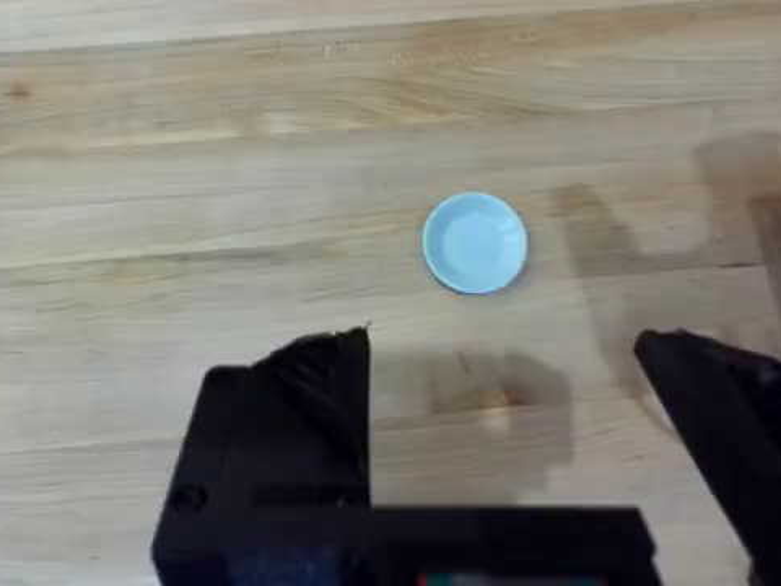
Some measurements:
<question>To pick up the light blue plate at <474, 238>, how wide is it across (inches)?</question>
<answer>3.1 in or so.</answer>
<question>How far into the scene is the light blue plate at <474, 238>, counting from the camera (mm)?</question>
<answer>Its depth is about 459 mm.</answer>
